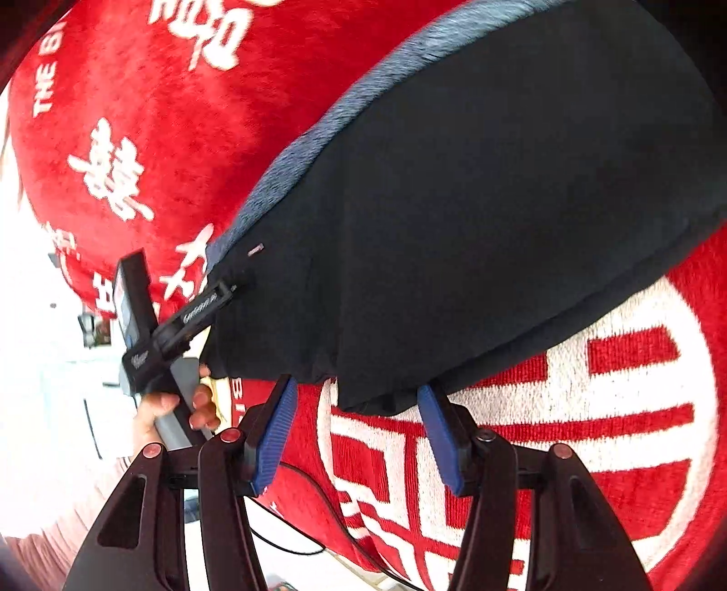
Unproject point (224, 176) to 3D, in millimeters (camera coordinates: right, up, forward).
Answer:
(-168, 167, 296)

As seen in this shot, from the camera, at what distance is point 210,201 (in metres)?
0.339

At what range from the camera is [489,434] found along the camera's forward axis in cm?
7.4

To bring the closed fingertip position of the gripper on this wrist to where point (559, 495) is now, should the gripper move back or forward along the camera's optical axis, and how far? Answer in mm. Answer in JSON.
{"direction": "back", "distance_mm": 83}

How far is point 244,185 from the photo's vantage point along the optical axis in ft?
1.051

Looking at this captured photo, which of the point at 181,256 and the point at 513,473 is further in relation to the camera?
the point at 181,256

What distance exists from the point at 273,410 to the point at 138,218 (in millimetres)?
447

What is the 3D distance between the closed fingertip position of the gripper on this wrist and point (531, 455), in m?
0.083

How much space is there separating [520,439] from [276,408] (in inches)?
4.39

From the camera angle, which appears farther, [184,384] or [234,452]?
[184,384]

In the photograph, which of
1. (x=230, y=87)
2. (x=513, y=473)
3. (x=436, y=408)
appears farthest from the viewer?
(x=230, y=87)

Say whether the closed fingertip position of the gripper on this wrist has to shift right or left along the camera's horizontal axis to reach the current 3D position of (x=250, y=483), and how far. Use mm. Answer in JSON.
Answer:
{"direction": "left", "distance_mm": 30}

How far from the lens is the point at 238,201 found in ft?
1.147

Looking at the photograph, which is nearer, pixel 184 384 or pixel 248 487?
pixel 248 487

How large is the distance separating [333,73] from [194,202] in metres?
0.268

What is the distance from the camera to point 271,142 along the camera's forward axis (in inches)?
10.13

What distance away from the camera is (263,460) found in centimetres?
7.1

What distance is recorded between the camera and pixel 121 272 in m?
0.197

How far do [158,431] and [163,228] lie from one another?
1.115ft

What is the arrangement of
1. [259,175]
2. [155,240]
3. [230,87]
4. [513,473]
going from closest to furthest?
[513,473] < [230,87] < [259,175] < [155,240]

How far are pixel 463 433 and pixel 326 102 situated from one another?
28.1cm

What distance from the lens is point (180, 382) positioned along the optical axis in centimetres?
22.7

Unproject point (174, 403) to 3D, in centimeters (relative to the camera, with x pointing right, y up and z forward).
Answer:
(-16.9, -8.6, 20.7)

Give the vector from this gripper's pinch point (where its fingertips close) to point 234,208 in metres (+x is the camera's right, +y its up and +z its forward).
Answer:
(-0.181, 0.183, 0.232)

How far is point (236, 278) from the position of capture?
27.4 cm

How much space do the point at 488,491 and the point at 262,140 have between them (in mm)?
333

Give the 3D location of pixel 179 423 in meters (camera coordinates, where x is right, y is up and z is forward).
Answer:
(-0.168, -0.107, 0.209)
